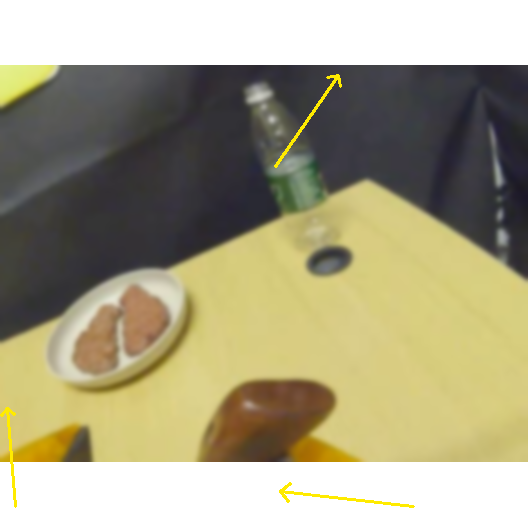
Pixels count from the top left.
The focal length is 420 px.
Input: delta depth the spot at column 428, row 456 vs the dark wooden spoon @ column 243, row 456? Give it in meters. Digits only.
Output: 0.132
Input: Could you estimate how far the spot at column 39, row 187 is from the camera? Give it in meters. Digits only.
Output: 0.577
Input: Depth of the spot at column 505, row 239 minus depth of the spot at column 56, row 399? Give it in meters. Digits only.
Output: 0.504
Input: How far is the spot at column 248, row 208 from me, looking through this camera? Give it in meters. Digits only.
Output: 0.705
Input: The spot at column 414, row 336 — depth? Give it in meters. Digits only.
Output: 0.335
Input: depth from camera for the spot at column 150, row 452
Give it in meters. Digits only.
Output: 0.317
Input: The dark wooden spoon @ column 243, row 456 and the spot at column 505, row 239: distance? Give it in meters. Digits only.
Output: 1.036
